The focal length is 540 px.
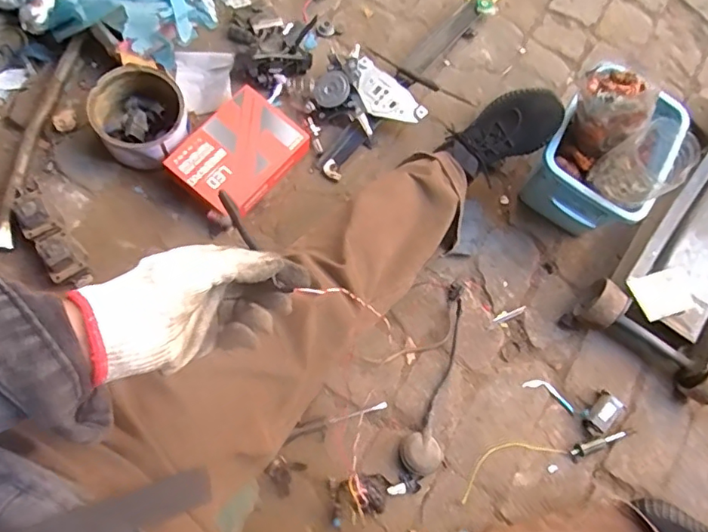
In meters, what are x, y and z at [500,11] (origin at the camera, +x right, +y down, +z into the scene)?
(0.305, -0.527, 1.130)

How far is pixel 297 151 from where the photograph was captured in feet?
3.178

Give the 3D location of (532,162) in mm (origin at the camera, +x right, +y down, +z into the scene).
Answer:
(338, -195, 1029)

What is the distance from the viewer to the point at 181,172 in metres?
0.911

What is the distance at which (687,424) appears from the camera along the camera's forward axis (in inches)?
36.40

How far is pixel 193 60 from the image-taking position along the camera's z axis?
3.382 feet

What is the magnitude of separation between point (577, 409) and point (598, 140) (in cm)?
44.7

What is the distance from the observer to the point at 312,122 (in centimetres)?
101.2

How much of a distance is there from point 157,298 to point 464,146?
642 mm

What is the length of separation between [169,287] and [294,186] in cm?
66.2

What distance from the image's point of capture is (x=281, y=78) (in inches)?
40.26

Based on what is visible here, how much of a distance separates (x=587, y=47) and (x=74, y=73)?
100.9 centimetres

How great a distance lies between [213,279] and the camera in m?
0.375

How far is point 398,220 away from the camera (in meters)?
0.798

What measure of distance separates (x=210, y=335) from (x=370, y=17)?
35.19 inches

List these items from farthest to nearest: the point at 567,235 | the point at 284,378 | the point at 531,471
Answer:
the point at 567,235, the point at 531,471, the point at 284,378

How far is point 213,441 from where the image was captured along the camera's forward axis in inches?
20.81

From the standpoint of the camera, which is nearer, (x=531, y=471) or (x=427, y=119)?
(x=531, y=471)

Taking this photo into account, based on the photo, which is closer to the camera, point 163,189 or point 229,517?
point 229,517

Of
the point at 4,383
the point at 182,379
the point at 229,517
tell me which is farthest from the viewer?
the point at 229,517

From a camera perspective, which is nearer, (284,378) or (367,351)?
(284,378)

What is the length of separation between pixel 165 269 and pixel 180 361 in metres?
0.077

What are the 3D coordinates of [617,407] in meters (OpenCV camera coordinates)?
(0.433, 0.233, 0.895)
